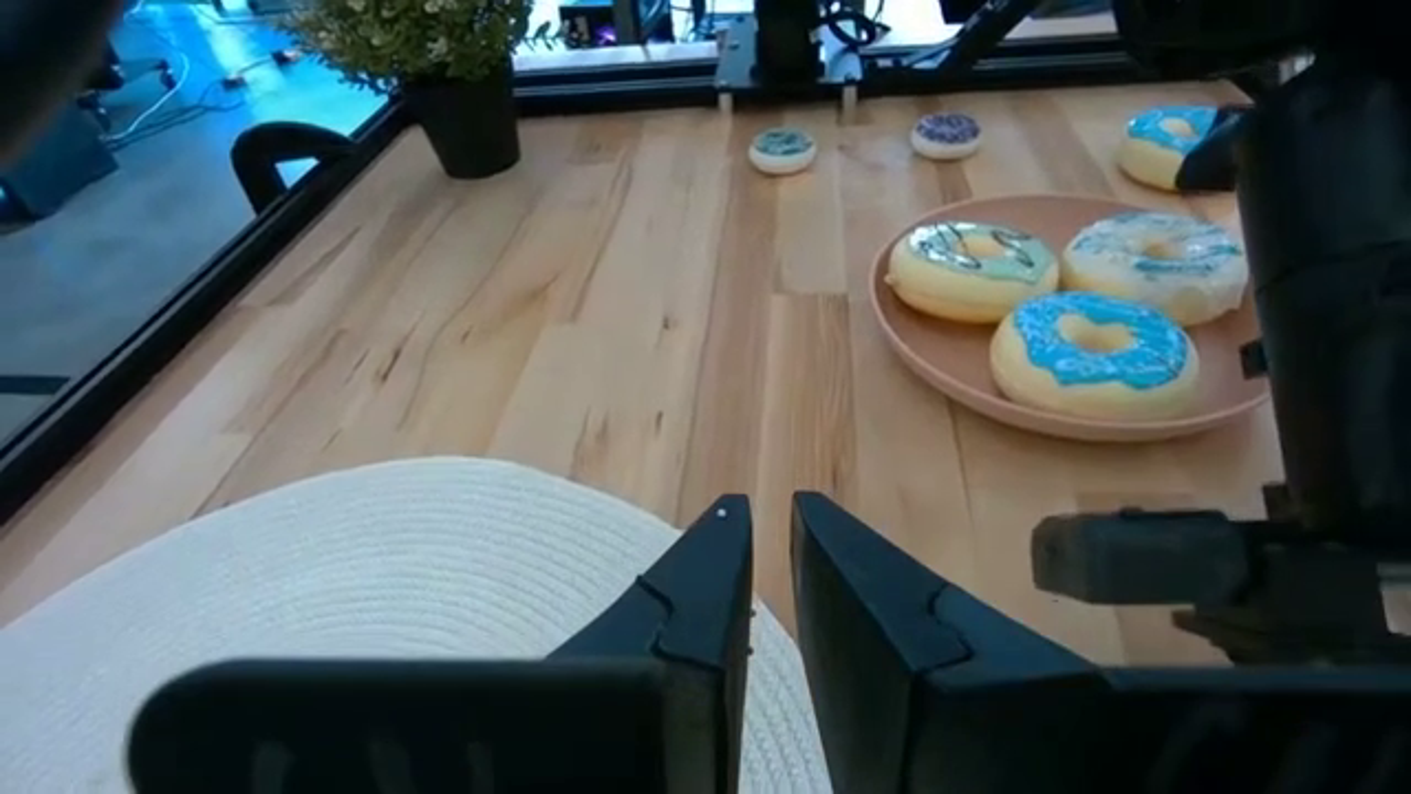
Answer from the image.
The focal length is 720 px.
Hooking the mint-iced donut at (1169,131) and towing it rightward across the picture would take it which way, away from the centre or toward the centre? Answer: away from the centre
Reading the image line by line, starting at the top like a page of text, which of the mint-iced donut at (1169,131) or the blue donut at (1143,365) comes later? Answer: the blue donut
